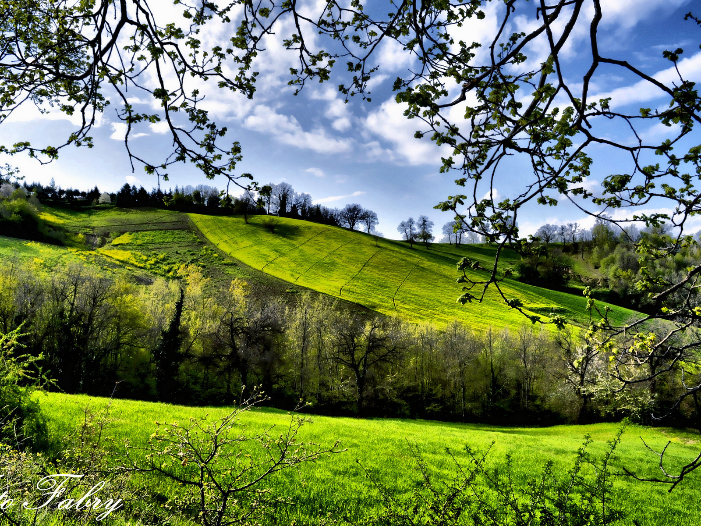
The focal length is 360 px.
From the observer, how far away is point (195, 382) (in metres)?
38.1

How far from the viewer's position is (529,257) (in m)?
3.65

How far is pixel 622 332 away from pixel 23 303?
4558cm

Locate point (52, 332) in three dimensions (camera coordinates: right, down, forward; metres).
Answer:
(-29.53, 6.85, 33.22)

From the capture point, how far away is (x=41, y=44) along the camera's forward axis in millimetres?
4551

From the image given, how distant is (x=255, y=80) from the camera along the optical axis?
15.9ft

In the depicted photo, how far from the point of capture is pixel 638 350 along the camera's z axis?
4.62m

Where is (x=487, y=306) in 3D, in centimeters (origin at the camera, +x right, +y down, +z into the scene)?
(2140, 695, 5793)

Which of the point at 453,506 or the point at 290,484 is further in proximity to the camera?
the point at 290,484

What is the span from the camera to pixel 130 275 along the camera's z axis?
177 ft

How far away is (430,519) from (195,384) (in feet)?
123

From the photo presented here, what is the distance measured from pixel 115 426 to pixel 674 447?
34.2 metres

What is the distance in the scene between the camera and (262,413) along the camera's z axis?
60.2ft

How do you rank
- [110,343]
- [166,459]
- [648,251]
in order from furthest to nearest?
[110,343] > [166,459] > [648,251]

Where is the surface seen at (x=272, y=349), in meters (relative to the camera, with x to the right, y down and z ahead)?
(-9.08, 9.97, 40.30)

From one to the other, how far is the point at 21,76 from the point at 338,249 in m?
75.0

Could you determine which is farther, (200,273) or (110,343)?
(200,273)

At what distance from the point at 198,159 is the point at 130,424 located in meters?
11.7

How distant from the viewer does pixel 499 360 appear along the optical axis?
4478 centimetres

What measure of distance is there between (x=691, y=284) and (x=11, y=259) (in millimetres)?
62365

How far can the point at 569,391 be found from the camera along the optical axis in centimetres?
3715

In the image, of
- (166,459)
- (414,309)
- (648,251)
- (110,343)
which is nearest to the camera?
(648,251)

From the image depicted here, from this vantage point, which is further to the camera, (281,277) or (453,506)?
(281,277)
